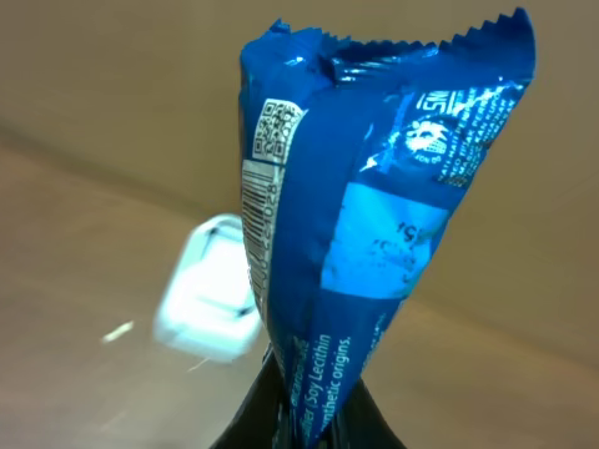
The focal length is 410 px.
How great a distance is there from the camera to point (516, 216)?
414 millimetres

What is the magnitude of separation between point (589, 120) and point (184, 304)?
38.6cm

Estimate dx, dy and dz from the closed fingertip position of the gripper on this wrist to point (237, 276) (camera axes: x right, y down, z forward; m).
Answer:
(-0.063, 0.017, 0.312)

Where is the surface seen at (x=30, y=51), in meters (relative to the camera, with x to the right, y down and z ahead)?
(-0.279, -0.179, 0.422)

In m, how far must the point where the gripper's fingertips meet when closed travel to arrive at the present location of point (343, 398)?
0.031

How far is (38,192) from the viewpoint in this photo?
47.8 centimetres

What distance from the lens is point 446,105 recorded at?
6.0 cm

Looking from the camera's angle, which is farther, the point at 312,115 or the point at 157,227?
the point at 157,227

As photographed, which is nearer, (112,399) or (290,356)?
(290,356)

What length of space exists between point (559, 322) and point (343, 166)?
597mm

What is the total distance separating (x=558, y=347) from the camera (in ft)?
1.752

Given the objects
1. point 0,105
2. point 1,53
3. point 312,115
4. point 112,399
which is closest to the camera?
point 312,115

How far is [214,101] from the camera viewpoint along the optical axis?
0.409 metres

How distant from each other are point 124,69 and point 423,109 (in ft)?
1.379

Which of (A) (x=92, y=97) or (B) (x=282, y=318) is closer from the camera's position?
(B) (x=282, y=318)

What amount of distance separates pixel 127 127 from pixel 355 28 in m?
0.298

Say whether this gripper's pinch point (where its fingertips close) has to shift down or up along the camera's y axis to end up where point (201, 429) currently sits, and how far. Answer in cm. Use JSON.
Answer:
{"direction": "down", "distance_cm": 16.4}

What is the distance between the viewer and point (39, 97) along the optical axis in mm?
475

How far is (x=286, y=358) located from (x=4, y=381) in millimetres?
427

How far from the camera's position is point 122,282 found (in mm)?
447

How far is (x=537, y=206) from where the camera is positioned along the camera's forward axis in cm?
39.5

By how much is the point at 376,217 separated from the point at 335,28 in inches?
11.56

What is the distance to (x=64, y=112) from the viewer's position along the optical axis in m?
0.484

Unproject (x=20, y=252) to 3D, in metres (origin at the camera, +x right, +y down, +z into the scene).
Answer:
(-0.300, 0.030, 0.439)

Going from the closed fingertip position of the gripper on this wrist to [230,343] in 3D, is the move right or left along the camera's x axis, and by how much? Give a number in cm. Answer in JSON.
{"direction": "left", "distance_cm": 7.7}

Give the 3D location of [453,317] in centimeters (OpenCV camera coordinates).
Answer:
(20.0, 12.1, 52.1)

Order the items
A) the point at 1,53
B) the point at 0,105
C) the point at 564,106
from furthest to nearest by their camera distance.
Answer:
the point at 0,105
the point at 1,53
the point at 564,106
